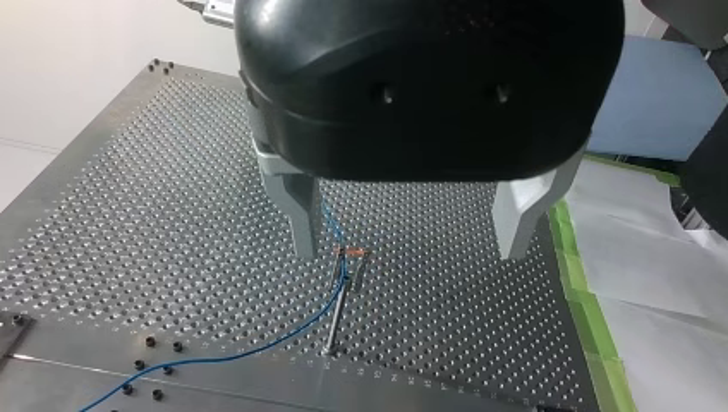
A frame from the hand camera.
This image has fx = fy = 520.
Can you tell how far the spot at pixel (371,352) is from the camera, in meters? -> 0.628 m.
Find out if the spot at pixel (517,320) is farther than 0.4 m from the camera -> Yes.
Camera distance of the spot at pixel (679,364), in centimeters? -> 71.3 cm.
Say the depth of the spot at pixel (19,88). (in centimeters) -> 167.0 cm.
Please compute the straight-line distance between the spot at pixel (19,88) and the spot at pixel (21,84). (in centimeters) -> 1.8 cm.
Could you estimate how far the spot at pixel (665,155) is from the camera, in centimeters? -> 114.5 cm.
